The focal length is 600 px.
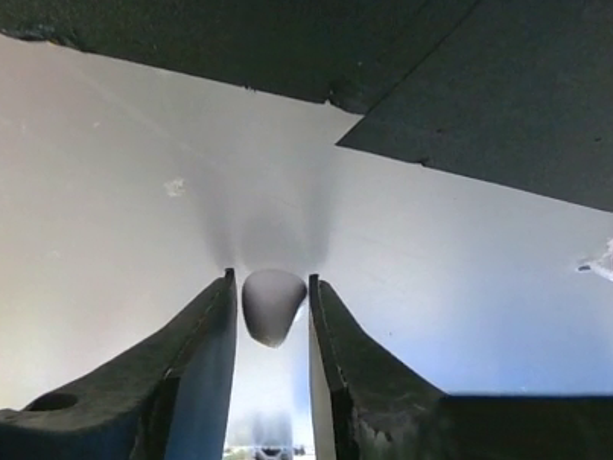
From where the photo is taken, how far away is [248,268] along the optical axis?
0.15m

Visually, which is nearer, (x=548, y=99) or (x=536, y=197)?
(x=548, y=99)

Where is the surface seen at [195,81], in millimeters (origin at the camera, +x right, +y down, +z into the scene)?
(-16, -21, 85)

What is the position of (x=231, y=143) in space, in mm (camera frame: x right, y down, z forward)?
(-13, -14, 100)

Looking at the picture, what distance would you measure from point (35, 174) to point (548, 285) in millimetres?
138

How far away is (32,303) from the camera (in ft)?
0.53

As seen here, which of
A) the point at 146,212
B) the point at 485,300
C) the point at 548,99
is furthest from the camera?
the point at 485,300

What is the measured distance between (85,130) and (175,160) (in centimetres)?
1.6

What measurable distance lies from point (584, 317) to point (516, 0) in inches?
6.27

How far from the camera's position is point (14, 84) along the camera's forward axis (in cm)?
8.3

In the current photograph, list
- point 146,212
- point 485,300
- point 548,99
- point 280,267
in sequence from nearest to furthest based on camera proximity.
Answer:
point 548,99, point 146,212, point 280,267, point 485,300

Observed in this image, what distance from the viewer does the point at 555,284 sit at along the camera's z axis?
0.17 meters

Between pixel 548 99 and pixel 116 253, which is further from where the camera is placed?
pixel 116 253

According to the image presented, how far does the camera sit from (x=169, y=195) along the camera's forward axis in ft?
0.38

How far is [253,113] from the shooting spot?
0.09 metres

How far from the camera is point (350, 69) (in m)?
0.08

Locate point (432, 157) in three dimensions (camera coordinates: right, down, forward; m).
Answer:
(0.022, -0.013, 0.106)

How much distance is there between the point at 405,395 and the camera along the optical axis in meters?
0.08

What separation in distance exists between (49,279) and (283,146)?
0.08 metres

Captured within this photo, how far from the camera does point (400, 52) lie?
0.08 m

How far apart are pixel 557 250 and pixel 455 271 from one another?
2.5 cm

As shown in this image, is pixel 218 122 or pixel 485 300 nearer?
pixel 218 122

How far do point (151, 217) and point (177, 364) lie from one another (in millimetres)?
43
